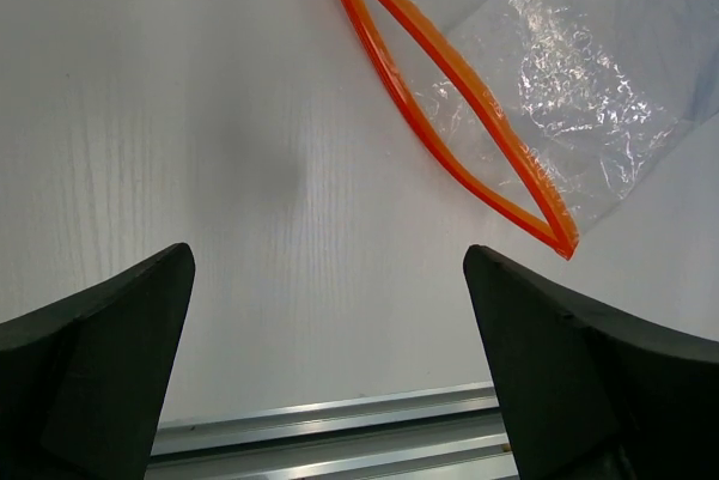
* **can see the zipper:** yes
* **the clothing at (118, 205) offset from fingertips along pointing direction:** can't see any clothing
* **camera-to-zip-top bag at (552, 61) distance:** 30.3 cm
